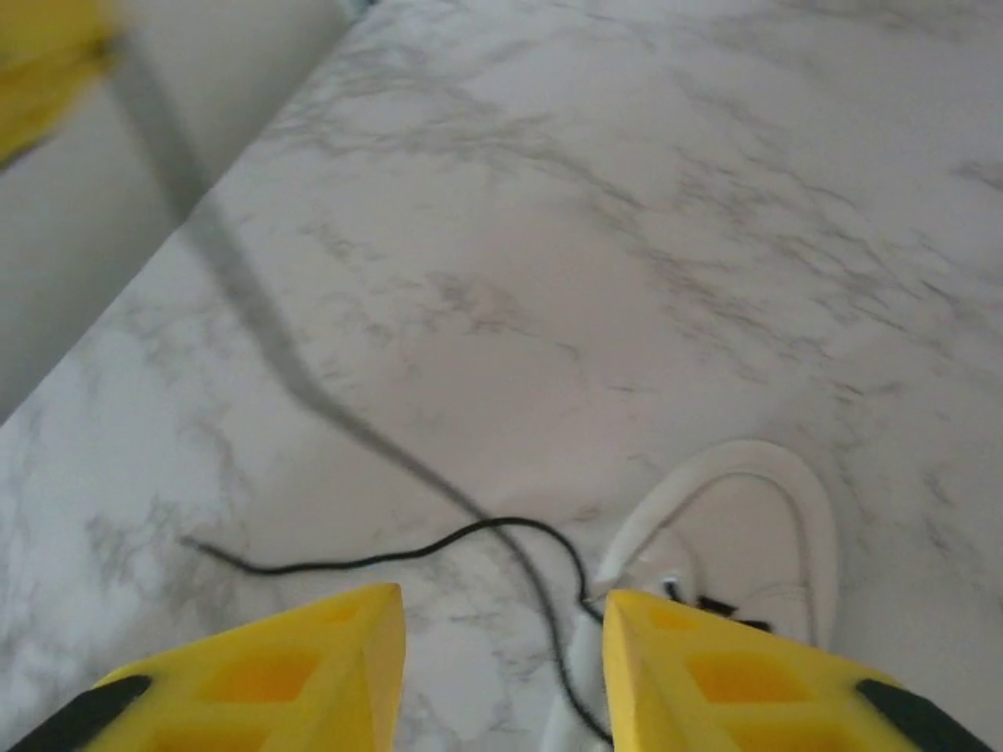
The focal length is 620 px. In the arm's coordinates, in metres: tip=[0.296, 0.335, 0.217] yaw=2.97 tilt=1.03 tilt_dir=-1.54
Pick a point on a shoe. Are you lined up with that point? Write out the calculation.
Shoe: at (735, 533)
Going straight down, the gripper lands at: (661, 716)
Gap right in the picture ≈ 0.041 m
Gap up in the picture ≈ 0.058 m
Picture right, in the arm's axes = (cos(yaw), sin(yaw)) = (cos(2.97), sin(2.97)) = (-0.985, 0.171)
Picture up, in the arm's axes = (-sin(yaw), cos(yaw)) = (-0.171, -0.985)
Move = gap right · picture right + gap up · picture up = 0.041 · (-0.985, 0.171) + 0.058 · (-0.171, -0.985) = (-0.050, -0.050) m
New position = tip + move = (0.296, 0.335) + (-0.050, -0.050) = (0.246, 0.285) m
Distance to move = √((-0.050)² + (-0.050)²) = 0.071 m
Lined up (within 0.02 m)? 0.071 ≥ 0.02, so no
